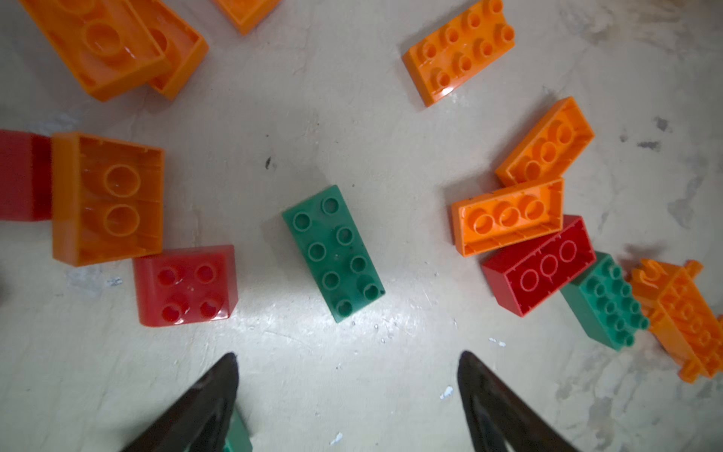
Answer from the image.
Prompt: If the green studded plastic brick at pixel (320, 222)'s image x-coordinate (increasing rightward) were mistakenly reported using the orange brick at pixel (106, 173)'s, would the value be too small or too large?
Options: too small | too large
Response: too small

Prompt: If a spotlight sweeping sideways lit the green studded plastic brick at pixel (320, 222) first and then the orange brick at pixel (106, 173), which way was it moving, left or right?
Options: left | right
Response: left

